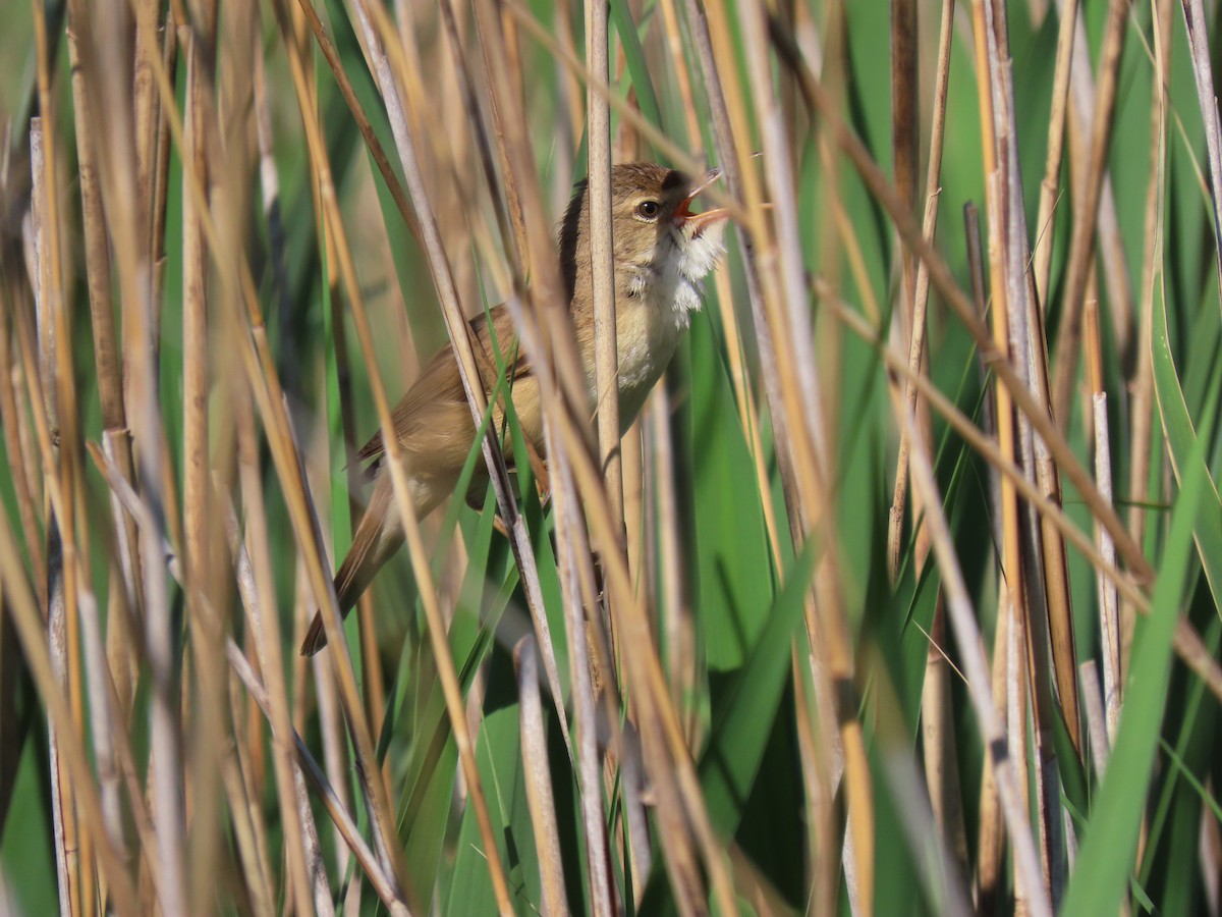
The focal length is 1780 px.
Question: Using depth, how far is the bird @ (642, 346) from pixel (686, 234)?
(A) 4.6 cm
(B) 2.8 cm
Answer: (B)

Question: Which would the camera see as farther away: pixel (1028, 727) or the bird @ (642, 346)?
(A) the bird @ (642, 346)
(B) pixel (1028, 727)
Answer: (A)

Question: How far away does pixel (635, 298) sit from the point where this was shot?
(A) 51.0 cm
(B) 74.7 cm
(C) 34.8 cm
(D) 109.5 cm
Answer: (C)

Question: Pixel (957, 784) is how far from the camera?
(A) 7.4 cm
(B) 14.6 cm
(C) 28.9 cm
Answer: (C)

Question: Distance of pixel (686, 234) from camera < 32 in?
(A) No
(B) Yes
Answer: (B)

